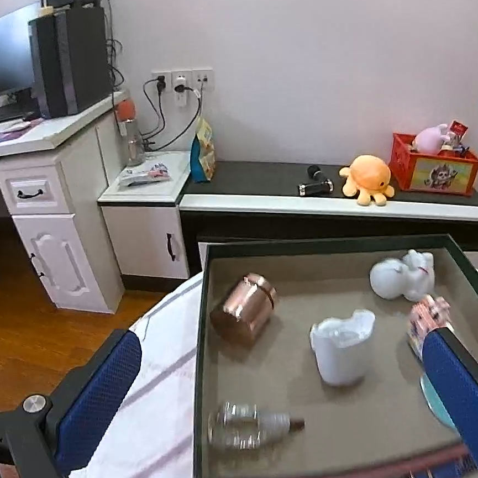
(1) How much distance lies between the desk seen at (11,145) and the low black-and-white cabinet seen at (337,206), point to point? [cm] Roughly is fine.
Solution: 107 cm
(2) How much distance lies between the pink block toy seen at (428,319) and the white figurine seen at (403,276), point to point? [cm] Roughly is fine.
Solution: 7 cm
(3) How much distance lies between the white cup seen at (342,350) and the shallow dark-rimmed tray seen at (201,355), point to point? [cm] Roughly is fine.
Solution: 11 cm
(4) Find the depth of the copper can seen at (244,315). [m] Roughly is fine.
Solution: 0.29 m
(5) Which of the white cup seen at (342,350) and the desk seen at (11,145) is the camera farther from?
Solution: The desk
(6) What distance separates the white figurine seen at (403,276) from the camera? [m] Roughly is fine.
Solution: 0.33 m
